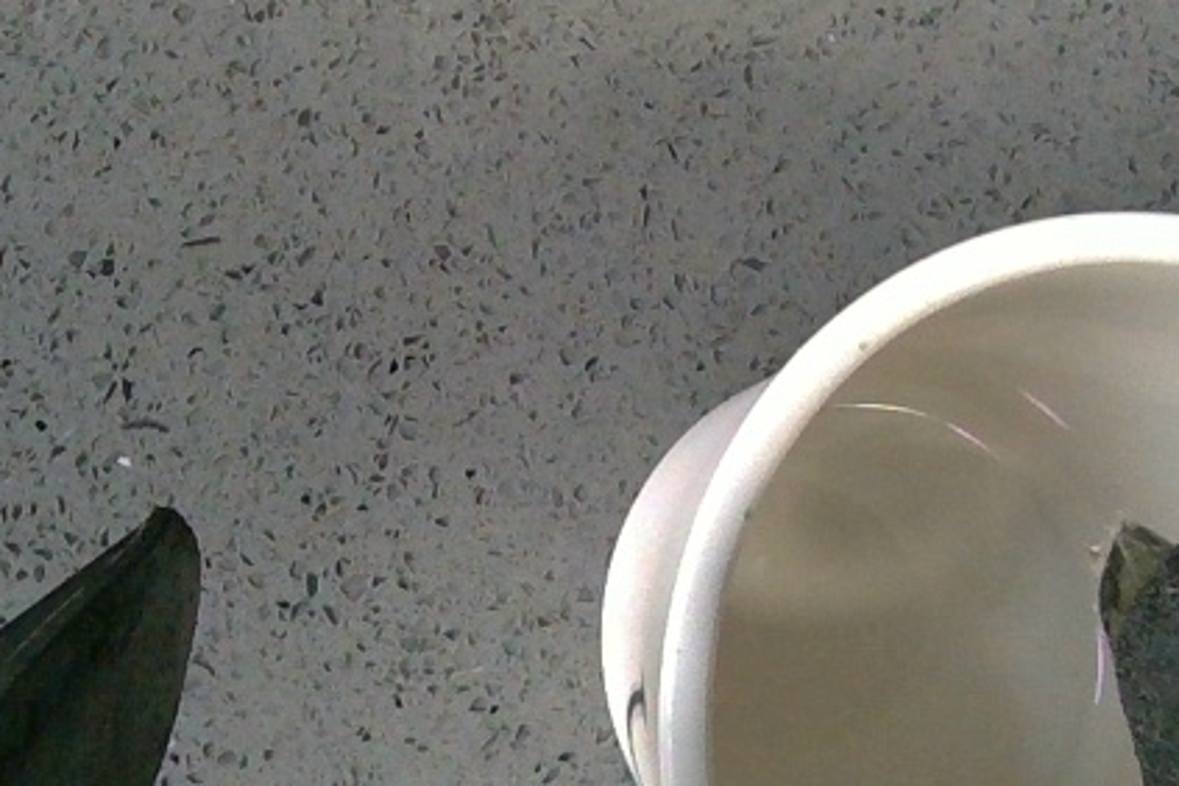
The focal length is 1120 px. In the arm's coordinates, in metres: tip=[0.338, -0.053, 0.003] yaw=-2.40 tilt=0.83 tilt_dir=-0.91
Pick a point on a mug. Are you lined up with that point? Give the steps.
Mug: pixel (871, 728)
Where the gripper would land if lowered straight down: (635, 554)
Gap right in the picture ~ 0.053 m
Gap up in the picture ~ -0.019 m
Picture right, in the arm's axes = (cos(yaw), sin(yaw)) = (cos(-2.40), sin(-2.40)) = (-0.737, -0.675)
Picture up, in the arm's axes = (-sin(yaw), cos(yaw)) = (0.675, -0.737)
Move = gap right * picture right + gap up * picture up = 0.053 * (-0.737, -0.675) + (-0.019) * (0.675, -0.737) = (-0.052, -0.022) m
Goal = tip + move = (0.338, -0.053) + (-0.052, -0.022) = (0.286, -0.075) m
Distance to move = sqrt((-0.052)**2 + (-0.022)**2) = 0.056 m
Lined up (within 0.02 m)? 0.056 >= 0.02, so no
